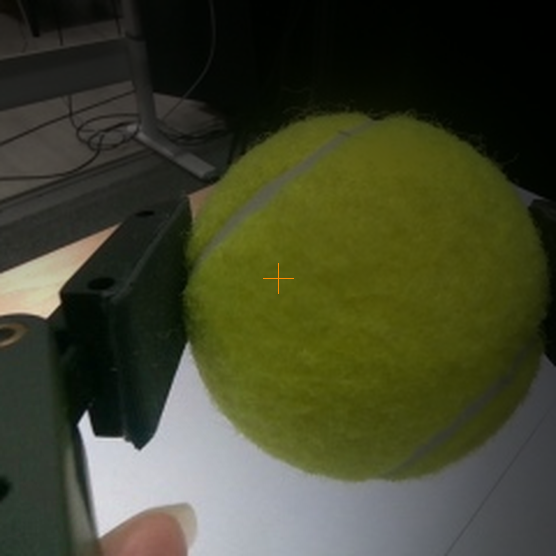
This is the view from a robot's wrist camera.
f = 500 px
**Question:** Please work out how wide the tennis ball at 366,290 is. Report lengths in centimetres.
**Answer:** 6.9 cm

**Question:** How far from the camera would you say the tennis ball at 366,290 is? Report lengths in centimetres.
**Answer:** 8.0 cm

